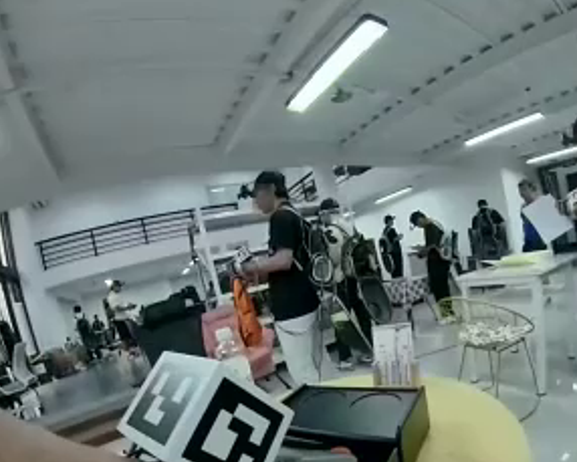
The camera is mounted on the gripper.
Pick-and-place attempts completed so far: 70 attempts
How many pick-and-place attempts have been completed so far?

70 attempts

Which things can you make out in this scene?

People, backpacks, tables, chairs, a marker cube, a black tray, a railing, ceiling lights

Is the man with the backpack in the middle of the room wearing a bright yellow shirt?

No, his shirt is black.

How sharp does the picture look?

Rather soft and low resolution

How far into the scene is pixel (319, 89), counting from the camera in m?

~2.6 m

